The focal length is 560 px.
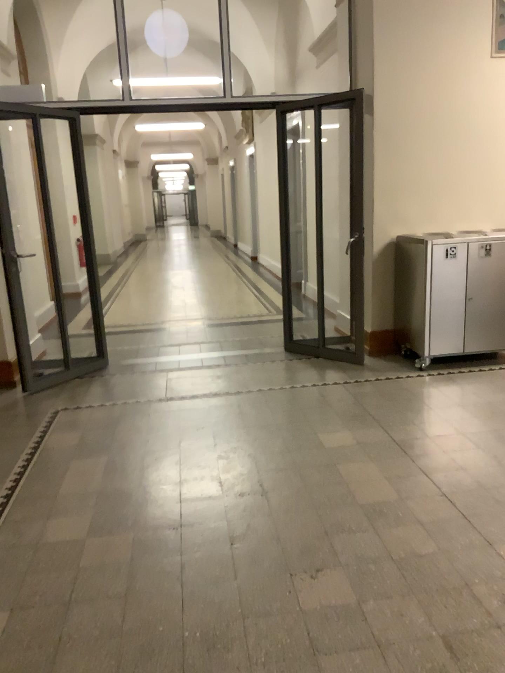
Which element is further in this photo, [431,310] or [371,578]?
[431,310]

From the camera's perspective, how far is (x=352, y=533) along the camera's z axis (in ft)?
7.52

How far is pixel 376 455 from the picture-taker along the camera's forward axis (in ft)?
9.73

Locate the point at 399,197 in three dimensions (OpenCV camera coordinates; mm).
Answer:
(1212, -1078, 4605)

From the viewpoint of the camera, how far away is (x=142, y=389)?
421 cm

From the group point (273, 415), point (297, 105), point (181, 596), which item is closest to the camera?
point (181, 596)

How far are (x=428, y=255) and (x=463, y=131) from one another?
3.88ft

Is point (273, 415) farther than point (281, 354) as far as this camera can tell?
No

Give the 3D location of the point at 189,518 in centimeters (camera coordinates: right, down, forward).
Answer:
(-27, 83, 248)

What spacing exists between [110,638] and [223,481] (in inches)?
41.6

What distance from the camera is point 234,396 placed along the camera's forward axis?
13.0 ft

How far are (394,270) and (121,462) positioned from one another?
2774 millimetres

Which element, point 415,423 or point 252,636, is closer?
point 252,636

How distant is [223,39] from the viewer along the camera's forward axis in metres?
4.63

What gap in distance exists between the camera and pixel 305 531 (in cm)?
233

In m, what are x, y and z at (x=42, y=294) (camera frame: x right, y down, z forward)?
(-1.61, -0.27, 4.32)

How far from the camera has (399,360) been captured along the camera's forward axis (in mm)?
4582

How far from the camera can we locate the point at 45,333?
4.40 metres

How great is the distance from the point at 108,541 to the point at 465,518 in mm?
1489

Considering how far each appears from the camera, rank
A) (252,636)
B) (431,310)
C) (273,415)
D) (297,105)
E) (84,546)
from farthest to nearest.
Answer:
(297,105) > (431,310) > (273,415) > (84,546) > (252,636)

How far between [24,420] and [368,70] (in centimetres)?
358

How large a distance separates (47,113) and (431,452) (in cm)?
352

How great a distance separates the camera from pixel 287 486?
106 inches
